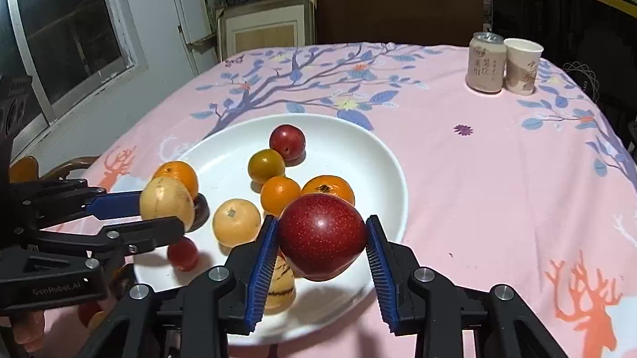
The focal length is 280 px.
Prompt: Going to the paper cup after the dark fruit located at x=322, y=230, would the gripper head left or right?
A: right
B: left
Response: A: right

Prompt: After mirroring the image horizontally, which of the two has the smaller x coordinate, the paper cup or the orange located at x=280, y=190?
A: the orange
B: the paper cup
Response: B: the paper cup

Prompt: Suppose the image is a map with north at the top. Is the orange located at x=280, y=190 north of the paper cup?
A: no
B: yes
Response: A: no

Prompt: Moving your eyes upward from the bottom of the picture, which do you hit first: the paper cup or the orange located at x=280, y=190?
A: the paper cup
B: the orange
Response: B: the orange

